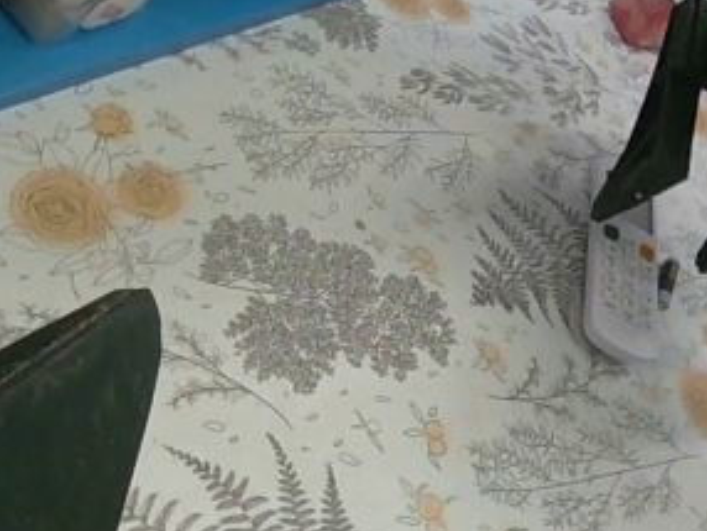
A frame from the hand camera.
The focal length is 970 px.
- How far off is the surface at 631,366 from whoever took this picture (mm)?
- Roughly 529 mm.
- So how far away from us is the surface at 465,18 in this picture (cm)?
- Roughly 62.9 cm.
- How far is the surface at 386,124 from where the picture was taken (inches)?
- Roughly 21.1 in.
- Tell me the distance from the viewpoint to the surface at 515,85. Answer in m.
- Roughly 0.617 m.
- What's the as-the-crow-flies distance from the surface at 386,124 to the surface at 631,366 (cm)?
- Roughly 19.1 cm.
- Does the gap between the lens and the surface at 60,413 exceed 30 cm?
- Nope.
